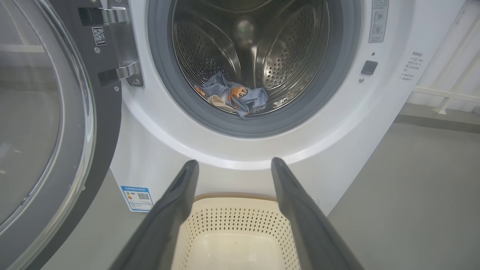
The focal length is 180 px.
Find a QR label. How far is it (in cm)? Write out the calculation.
Location: (98, 36)
Edge pixels: (97, 27), (102, 45)
Span in pixels = √((102 - 97)² + (45 - 27)²) = 19 px
Real span ≈ 2.0 cm
Distance from the camera = focal length × real span / span in pixels = 180 × 2.0 / 19 = 18.9 cm
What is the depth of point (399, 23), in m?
0.258
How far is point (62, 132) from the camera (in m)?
0.178
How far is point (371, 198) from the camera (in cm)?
61.8
